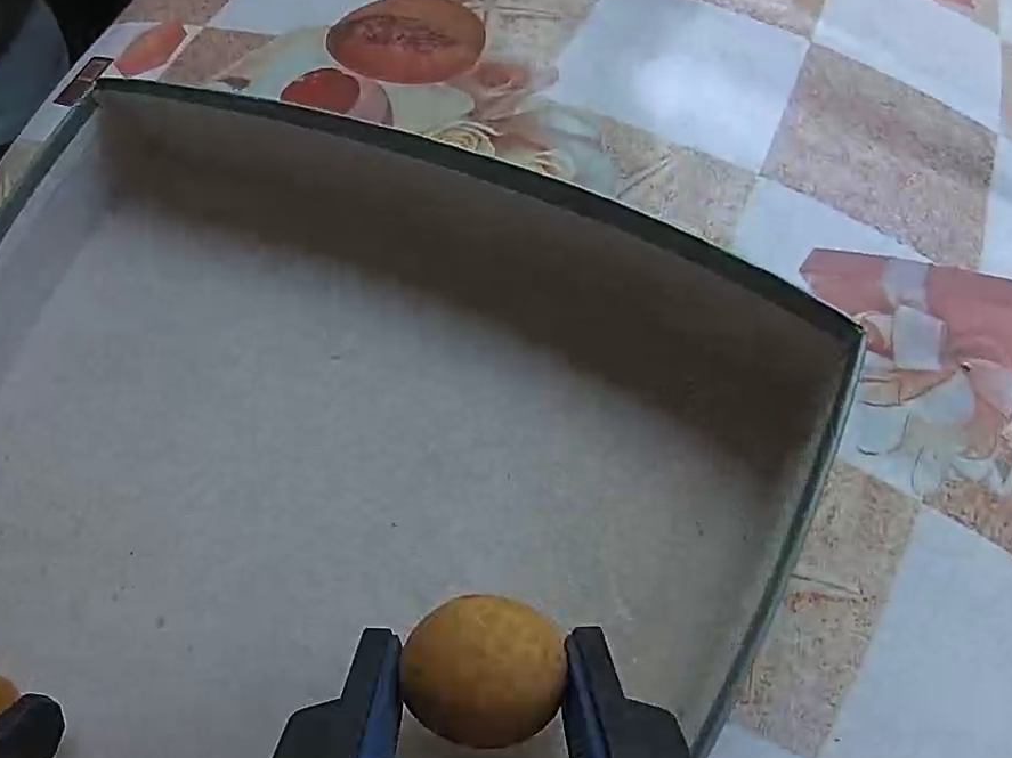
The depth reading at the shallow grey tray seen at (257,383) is 16 cm.
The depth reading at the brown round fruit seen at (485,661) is 11 cm.
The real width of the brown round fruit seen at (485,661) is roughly 3 cm.
